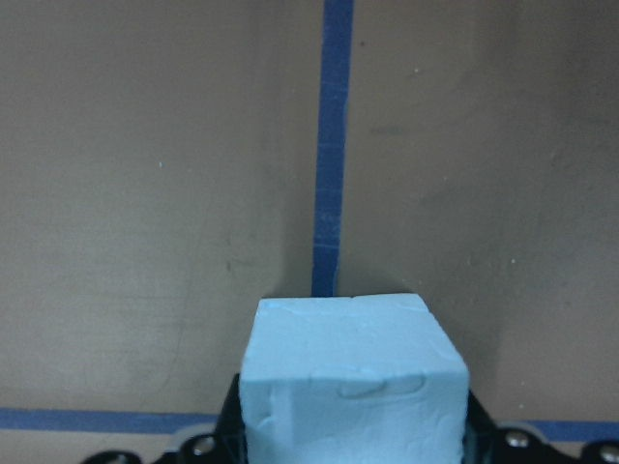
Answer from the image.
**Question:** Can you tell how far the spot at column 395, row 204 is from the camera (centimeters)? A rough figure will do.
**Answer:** 16 centimeters

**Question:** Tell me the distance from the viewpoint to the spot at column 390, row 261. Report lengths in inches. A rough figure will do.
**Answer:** 7 inches

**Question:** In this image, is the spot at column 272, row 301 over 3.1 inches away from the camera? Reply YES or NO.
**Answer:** YES

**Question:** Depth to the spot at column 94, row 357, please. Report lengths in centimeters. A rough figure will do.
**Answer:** 17 centimeters

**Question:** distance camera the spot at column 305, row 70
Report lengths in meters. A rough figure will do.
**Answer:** 0.15 meters

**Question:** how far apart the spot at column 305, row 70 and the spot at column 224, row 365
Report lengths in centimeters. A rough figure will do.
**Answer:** 11 centimeters

